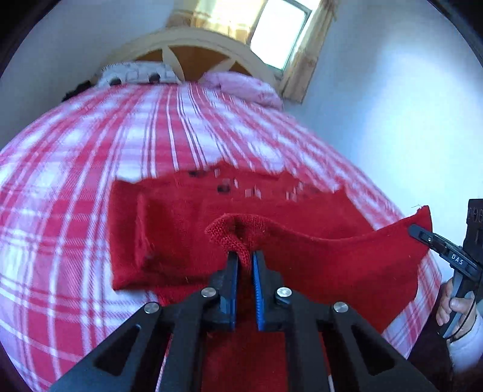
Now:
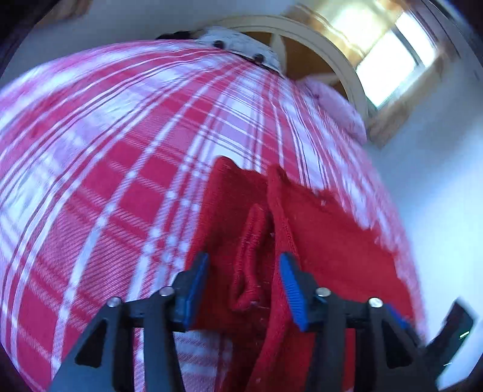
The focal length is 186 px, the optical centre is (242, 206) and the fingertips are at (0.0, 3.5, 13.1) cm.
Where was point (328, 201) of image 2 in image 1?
[221, 170]
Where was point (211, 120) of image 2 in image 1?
[112, 154]
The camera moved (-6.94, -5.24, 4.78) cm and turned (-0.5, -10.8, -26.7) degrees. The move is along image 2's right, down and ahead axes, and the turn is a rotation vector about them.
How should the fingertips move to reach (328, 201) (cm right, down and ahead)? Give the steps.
In image 1: (221, 170)
Lens distortion: too large to triangulate
Depth by eye: about 26.1 cm
Right of the camera: about 13.1 cm
Down from the camera: about -0.8 cm
Offset = (right, down, depth) - fingertips = (13.1, -0.8, 26.1) - (0.0, 3.5, 13.1) = (13.1, -4.3, 13.0) cm
Between the fingers? no
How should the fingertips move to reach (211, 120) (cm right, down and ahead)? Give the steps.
In image 1: (112, 154)
Lens distortion: too large to triangulate
Depth by eye: about 24.2 cm
Right of the camera: about -4.4 cm
Down from the camera: about -12.3 cm
Offset = (right, down, depth) - fingertips = (-4.4, -12.3, 24.2) - (0.0, 3.5, 13.1) = (-4.4, -15.8, 11.1) cm
Between the fingers? no
